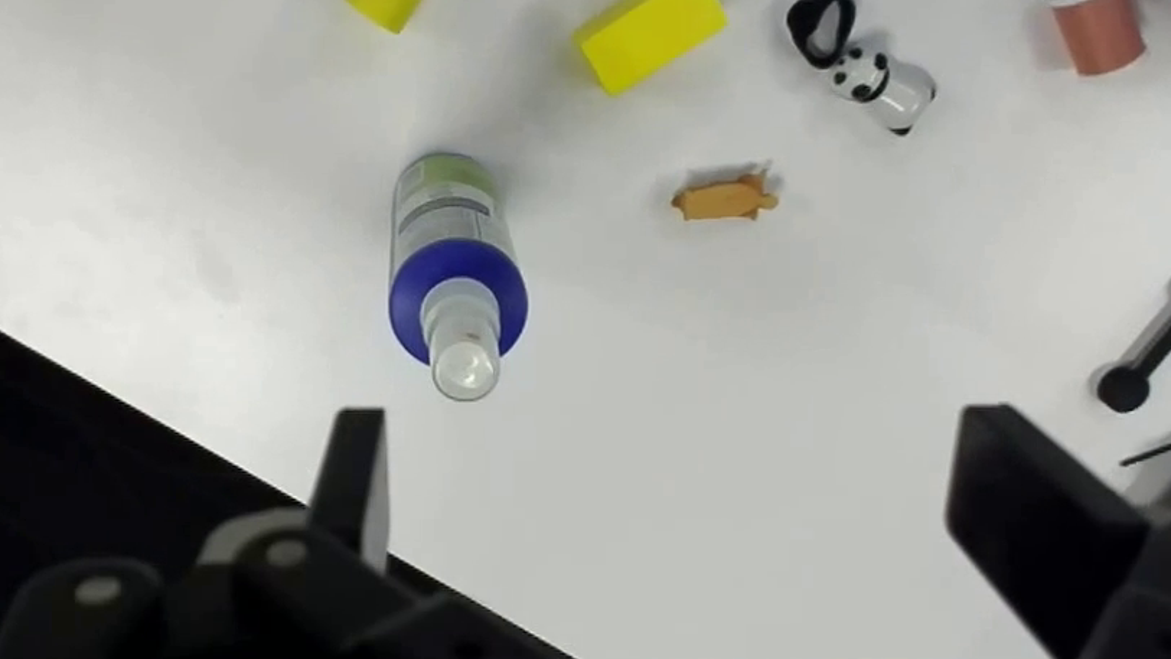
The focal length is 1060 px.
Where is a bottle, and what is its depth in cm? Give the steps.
Location: (457, 287)
Opposite edges: (391, 276), (521, 276)
Span in the image = 521 - 391 = 130 px
Actual span ≈ 4.5 cm
Depth = focal length × actual span / span in the image = 1060 × 4.5 / 130 = 36.7 cm
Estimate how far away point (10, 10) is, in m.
0.459
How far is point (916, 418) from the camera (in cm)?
56.7
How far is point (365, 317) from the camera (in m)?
0.524
